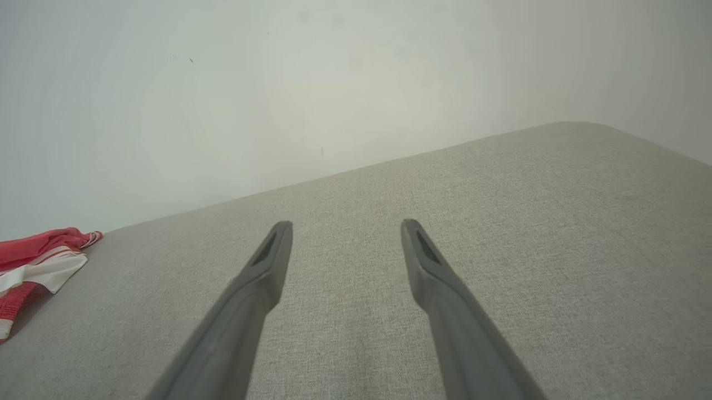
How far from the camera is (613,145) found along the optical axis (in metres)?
0.322

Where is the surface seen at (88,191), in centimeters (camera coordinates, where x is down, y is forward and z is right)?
(-7.6, 67.9, -70.0)

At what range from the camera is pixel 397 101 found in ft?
1.812

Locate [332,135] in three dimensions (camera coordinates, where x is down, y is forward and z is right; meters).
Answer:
(-0.186, 0.593, -0.055)

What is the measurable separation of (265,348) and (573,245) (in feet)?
0.837

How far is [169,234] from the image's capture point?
421mm

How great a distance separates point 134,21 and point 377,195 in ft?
1.914

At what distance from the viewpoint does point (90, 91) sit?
555 mm

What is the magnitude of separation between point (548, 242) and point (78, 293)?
21.67 inches

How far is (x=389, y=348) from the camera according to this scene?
186 millimetres

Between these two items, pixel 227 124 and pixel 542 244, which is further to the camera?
pixel 227 124

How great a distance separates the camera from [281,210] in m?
0.385

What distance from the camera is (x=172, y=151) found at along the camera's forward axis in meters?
0.620

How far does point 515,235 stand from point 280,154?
1.707ft

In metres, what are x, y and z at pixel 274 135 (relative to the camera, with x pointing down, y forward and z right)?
(-0.188, 0.597, -0.183)

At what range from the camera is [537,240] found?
0.224 metres

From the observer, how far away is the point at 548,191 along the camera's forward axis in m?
0.273

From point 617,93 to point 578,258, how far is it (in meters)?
0.554

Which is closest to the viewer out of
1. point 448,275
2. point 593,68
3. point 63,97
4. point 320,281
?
point 448,275

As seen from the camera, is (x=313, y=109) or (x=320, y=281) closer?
(x=320, y=281)

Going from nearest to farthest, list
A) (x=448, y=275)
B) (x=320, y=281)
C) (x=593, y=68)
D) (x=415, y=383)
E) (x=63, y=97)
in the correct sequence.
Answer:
(x=448, y=275)
(x=415, y=383)
(x=320, y=281)
(x=593, y=68)
(x=63, y=97)

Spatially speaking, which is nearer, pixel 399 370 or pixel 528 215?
pixel 399 370

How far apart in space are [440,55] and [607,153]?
33.5cm
